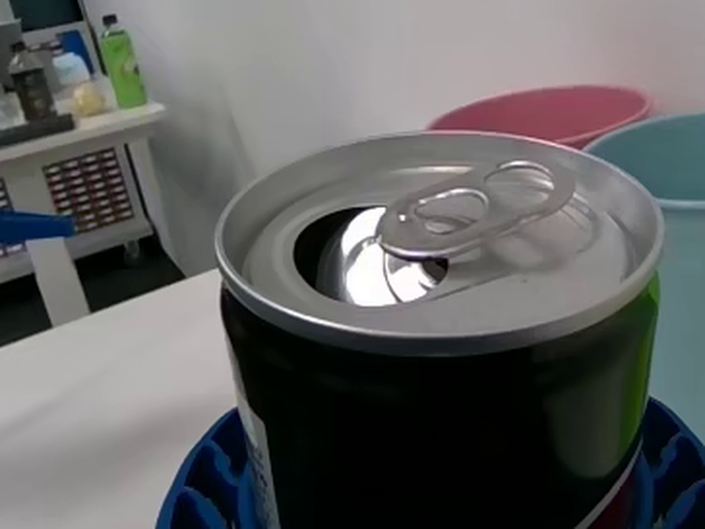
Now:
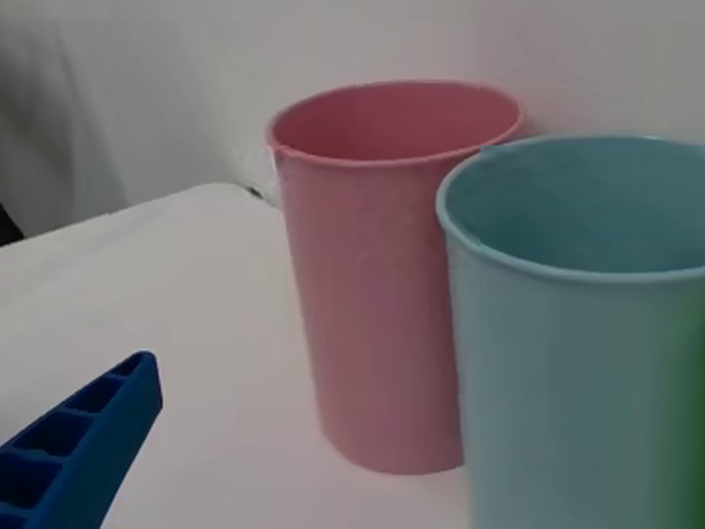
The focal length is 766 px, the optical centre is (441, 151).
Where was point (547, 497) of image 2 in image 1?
[695, 414]
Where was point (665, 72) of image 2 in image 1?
out of view
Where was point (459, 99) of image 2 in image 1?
[593, 98]
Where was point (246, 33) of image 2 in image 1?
[396, 71]
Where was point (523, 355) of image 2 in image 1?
[663, 281]
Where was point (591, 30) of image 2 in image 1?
out of view
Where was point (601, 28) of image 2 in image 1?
out of view
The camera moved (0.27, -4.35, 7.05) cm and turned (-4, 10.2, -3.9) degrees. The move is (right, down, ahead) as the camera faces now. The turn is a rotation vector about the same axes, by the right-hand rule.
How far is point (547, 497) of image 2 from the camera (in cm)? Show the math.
Match in image 1: (695, 414)
Lens distortion: small
Without the rotation = (695, 414) rotated by (4, -10.2, 3.9) degrees = (532, 358)
Shift in y = 358 − 497 = -139 px
Pixels from centre = 358 − 151 = 207 px
Depth = (focal length × move down − pixels from centre × move ahead) ÷ shift = (766 × (-4.35) − 207 × 7.05) ÷ (-139) = (-3332.1 − 1459.35) ÷ (-139) = -4791.45 ÷ (-139) = 34.5 cm
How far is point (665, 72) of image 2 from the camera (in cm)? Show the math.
Match in image 1: out of view, so can't triangulate
Depth ≈ 43.8 cm
